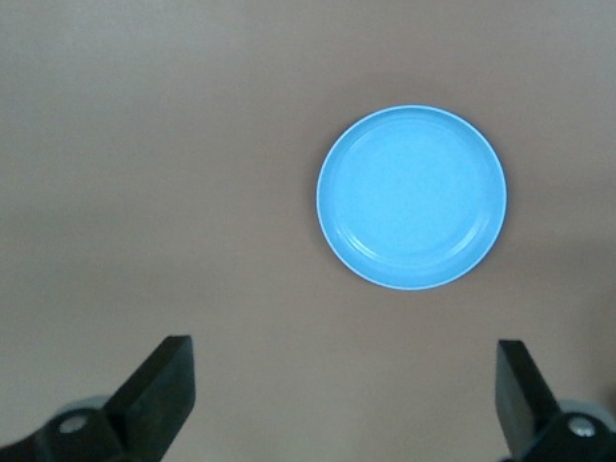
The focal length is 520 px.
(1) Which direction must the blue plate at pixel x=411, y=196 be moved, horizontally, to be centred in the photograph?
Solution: left
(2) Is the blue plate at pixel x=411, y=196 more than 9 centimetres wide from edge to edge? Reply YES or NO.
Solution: YES
